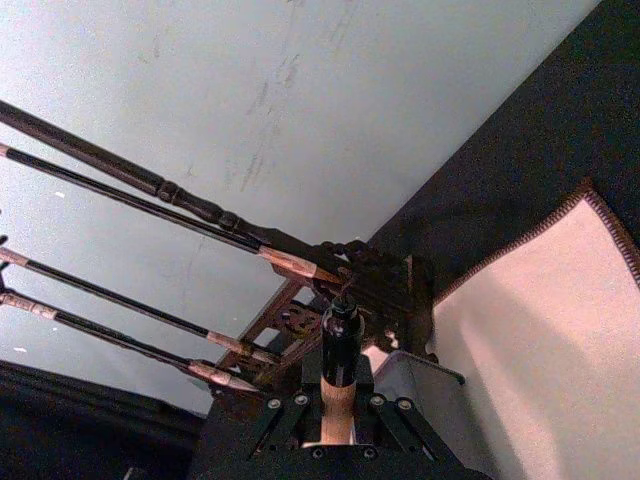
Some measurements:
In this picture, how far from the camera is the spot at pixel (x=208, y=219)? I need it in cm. 24 centimeters
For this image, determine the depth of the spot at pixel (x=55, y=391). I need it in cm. 95 centimeters
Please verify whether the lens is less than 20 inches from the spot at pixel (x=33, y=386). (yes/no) no
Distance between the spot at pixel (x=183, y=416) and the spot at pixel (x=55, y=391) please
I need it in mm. 313 millimeters
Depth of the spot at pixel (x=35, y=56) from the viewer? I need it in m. 0.36 meters
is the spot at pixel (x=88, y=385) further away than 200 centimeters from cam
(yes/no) no
